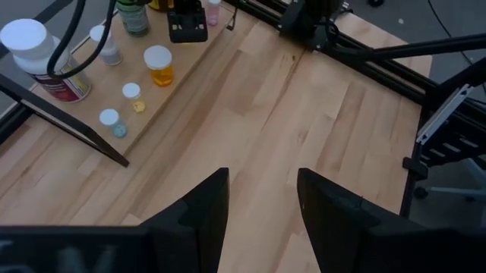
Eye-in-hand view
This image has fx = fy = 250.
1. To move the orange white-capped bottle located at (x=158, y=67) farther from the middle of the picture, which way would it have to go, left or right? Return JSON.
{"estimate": "left"}
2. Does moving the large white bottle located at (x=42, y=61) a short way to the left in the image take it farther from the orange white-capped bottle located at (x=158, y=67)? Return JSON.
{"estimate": "yes"}
